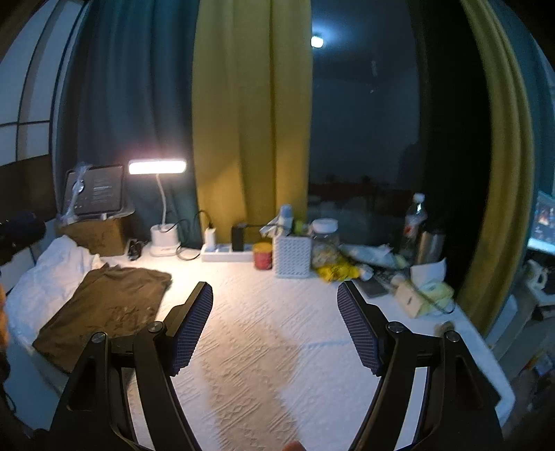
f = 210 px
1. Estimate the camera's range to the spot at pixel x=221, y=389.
about 9.3 inches
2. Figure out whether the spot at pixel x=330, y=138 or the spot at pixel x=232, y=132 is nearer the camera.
the spot at pixel x=232, y=132
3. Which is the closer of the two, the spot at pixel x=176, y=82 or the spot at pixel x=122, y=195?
the spot at pixel x=176, y=82
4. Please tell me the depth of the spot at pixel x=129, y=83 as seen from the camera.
about 17.7 inches
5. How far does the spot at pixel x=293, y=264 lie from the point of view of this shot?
about 20.7 inches
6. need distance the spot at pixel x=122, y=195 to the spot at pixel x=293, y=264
about 21.9 inches
